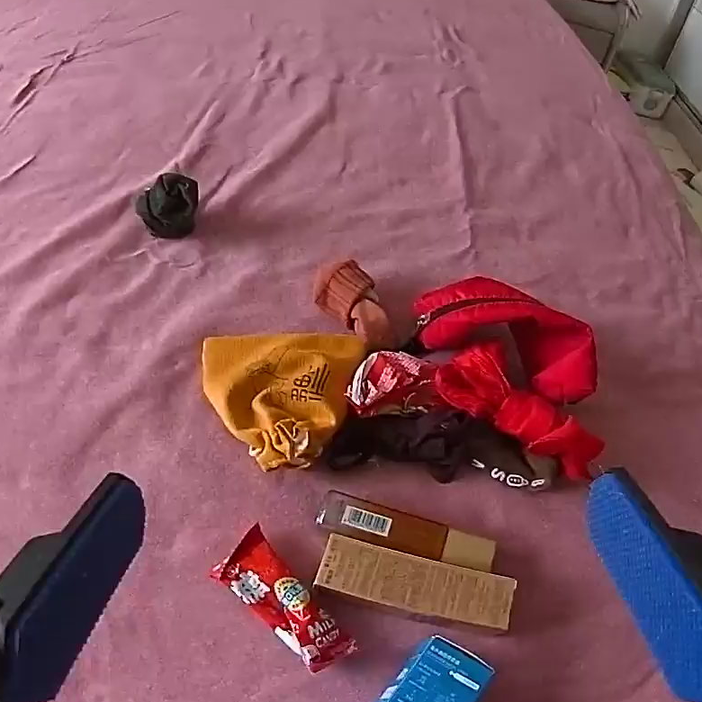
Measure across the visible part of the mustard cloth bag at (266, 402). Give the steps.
Physical size ≈ 9.8 cm
Endpoints: (211, 404), (347, 400)
Size in pixels = √((347 - 211)² + (404 - 400)²) = 136 px
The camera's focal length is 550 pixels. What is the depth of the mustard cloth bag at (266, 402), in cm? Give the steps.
Distance from the camera = focal length × physical size / size in pixels = 550 × 9.8 / 136 = 39.6 cm
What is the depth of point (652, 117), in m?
1.967
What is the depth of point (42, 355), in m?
0.411
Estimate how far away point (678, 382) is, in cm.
48.6
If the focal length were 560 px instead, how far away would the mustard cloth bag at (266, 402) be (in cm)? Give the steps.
Distance from the camera = focal length × physical size / size in pixels = 560 × 9.8 / 136 = 40.4 cm
